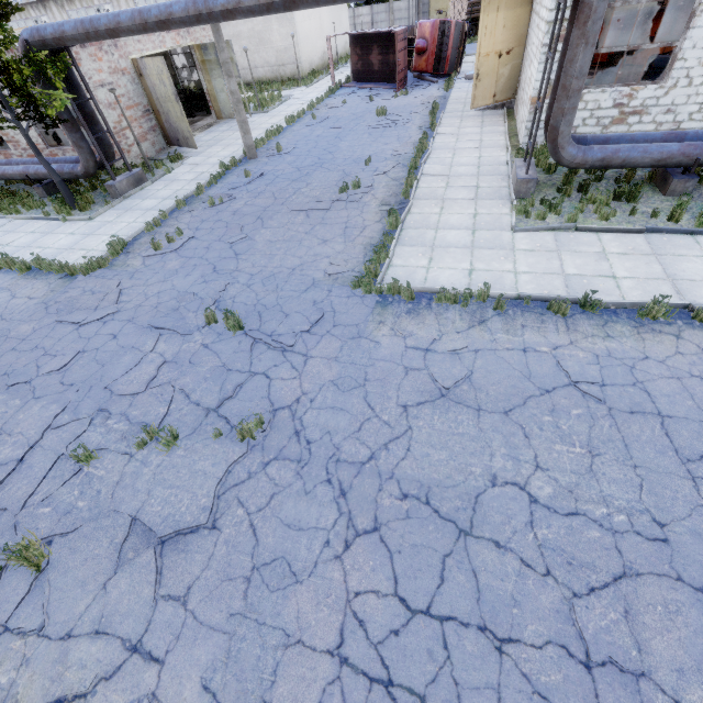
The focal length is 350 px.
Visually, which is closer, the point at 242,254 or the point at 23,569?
the point at 23,569

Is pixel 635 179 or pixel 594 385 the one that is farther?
pixel 635 179

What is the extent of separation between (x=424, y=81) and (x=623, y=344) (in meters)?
27.3

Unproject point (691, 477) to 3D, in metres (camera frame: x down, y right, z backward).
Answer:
(1.65, 4.47, -4.62)

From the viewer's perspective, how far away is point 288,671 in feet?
12.2

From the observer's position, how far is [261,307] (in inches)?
328

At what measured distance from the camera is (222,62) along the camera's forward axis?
14.2m

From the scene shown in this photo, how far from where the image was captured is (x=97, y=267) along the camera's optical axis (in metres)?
10.5

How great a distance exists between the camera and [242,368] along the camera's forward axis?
6961mm

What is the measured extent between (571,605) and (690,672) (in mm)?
1021

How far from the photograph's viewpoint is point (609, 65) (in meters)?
21.3

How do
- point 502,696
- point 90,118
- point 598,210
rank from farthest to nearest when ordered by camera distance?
point 90,118 > point 598,210 > point 502,696

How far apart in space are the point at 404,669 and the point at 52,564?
4.69 metres

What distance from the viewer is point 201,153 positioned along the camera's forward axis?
18.6 m

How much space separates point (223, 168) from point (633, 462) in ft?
57.8

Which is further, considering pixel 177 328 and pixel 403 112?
pixel 403 112

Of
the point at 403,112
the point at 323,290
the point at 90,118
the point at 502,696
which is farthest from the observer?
the point at 403,112

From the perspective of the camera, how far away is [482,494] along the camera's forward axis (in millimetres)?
4758

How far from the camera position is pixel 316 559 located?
4426 mm

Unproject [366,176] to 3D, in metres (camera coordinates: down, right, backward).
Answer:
(-6.76, 0.57, -13.57)

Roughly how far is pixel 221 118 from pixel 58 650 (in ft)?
91.3

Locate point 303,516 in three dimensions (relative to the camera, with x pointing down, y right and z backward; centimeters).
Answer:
(227, -65, -482)

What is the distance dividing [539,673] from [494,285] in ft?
21.7
